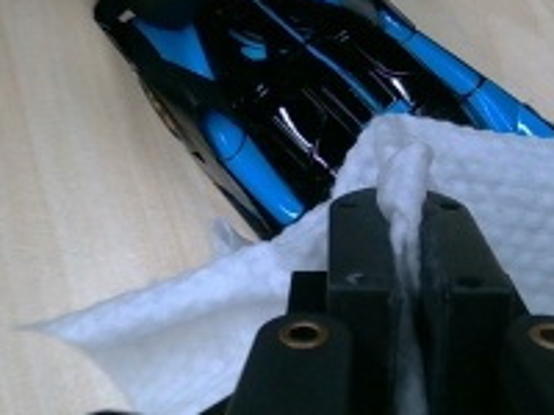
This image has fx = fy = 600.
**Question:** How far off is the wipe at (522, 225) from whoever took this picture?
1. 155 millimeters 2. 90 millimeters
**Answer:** 2

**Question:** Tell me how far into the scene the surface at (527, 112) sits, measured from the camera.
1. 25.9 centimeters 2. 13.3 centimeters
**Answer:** 2

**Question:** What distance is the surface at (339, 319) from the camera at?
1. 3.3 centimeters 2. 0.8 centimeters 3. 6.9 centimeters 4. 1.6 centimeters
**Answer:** 3

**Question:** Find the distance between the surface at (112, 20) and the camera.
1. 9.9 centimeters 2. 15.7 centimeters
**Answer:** 2

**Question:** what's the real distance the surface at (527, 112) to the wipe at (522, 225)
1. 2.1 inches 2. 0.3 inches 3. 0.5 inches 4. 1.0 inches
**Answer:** 1

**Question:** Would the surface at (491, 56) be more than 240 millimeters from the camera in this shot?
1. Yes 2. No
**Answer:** 2

